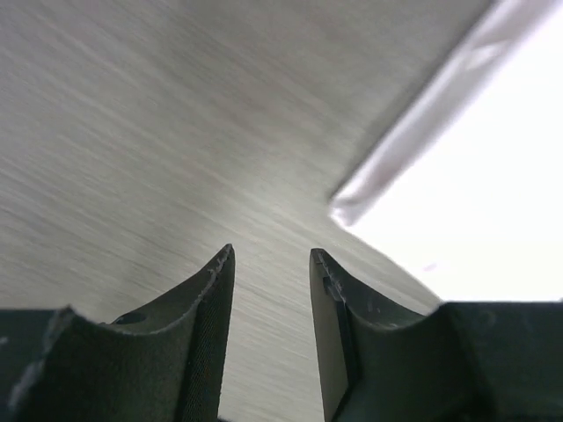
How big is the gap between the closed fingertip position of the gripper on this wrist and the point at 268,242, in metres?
0.104

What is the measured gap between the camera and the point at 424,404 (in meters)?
0.045

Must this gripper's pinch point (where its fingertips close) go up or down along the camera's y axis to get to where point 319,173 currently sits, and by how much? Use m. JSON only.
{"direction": "up", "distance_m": 0.044}

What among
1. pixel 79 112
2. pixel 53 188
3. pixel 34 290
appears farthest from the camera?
pixel 34 290

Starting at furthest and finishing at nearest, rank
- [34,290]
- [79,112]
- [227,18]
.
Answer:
1. [34,290]
2. [79,112]
3. [227,18]

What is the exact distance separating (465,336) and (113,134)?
0.756 feet

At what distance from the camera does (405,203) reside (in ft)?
0.782

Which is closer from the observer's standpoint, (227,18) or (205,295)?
(205,295)

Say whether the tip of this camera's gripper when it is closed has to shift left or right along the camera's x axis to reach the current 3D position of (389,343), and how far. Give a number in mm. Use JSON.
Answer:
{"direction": "right", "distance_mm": 19}

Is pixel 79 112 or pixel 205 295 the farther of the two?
pixel 79 112

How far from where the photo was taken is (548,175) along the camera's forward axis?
8.98 inches

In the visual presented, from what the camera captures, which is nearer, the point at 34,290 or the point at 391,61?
the point at 391,61

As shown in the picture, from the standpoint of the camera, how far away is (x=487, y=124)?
8.41 inches

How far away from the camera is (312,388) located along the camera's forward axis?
1.074ft

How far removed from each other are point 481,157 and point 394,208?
0.064 metres

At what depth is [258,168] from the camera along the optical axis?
0.747 feet

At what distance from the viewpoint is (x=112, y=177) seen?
0.757 ft

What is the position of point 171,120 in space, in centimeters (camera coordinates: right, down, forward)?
(-6.8, -5.8, 21.4)

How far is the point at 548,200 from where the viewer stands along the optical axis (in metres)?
0.236

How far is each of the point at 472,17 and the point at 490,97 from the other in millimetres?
47

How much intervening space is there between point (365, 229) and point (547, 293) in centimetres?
16.3

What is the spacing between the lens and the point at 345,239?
0.252m

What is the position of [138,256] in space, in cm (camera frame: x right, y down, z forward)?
(-10.8, 3.3, 26.0)

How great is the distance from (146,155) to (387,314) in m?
0.194

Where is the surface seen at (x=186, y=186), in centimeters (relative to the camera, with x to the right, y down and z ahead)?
(-6.5, -1.8, 23.4)

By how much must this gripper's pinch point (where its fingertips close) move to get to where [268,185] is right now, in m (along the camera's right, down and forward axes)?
(-0.006, -0.036, 0.084)

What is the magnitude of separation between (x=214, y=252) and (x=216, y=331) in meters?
0.160
